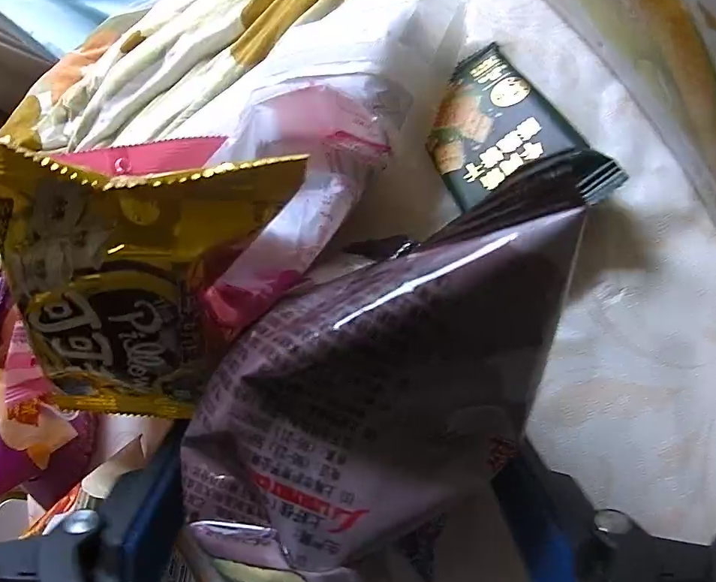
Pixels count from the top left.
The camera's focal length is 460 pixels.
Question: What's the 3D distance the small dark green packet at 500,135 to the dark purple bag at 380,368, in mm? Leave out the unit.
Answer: 114

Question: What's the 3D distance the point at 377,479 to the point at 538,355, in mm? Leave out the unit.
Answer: 34

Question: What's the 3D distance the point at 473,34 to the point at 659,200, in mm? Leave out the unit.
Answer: 118

